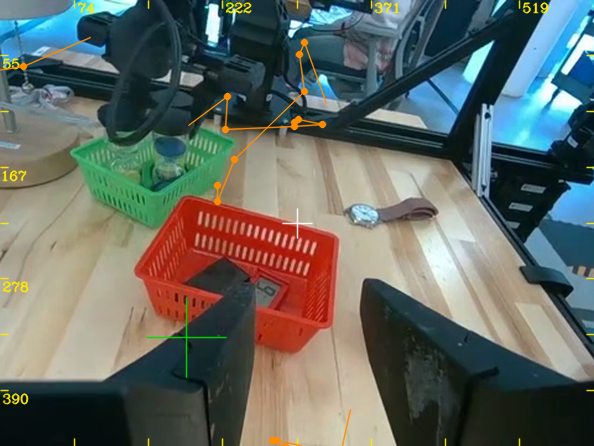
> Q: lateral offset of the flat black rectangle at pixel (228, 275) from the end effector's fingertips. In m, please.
0.054 m to the left
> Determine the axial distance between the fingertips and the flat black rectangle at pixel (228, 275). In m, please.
0.231 m
